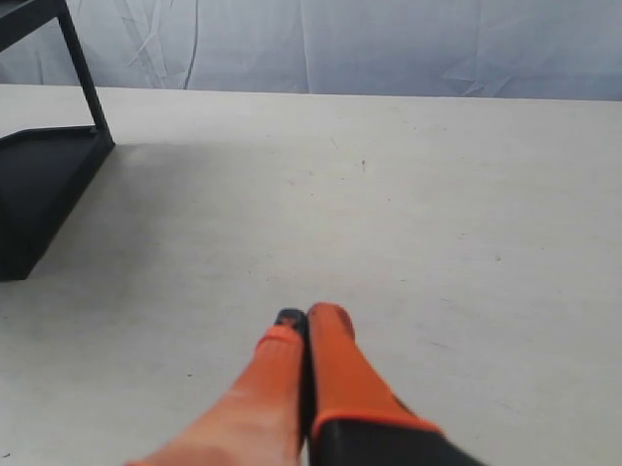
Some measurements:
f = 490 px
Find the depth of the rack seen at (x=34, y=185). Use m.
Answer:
approximately 0.490 meters
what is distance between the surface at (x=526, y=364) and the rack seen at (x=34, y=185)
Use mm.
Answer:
approximately 464 millimeters
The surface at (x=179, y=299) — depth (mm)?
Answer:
approximately 377 millimeters
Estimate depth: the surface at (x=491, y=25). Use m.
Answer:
approximately 0.619 meters
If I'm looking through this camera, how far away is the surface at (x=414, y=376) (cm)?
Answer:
approximately 30.9 centimeters
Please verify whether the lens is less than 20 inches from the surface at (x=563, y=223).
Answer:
yep
